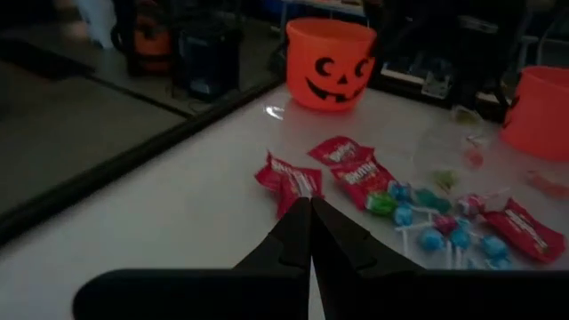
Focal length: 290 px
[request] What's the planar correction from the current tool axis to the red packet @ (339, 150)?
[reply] Right by 2.7 inches and down by 3.0 inches
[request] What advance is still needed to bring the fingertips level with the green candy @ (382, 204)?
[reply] 7.6 inches
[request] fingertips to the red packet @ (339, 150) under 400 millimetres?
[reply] Yes
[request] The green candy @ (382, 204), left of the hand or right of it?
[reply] Right
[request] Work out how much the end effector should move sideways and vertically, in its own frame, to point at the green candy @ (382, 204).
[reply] Right by 3.9 inches and down by 4.0 inches
